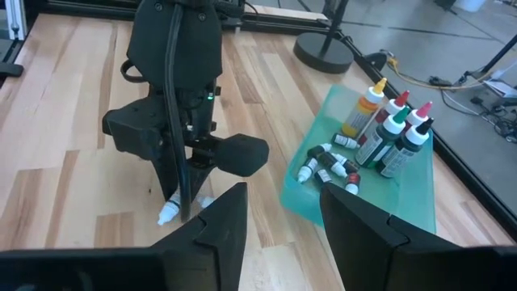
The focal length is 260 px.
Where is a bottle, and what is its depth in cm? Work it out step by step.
Location: (406, 148)
Opposite edges: (380, 173), (433, 120)
Apparent size = sqrt((433 - 380)**2 + (173 - 120)**2) = 75 px
Real size ~ 11.3 cm
Depth = focal length * real size / apparent size = 260 * 11.3 / 75 = 39.2 cm
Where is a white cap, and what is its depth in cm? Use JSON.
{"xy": [415, 120], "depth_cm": 40.2}
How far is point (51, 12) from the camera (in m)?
0.544
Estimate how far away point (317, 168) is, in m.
0.415
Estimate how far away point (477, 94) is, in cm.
282.2
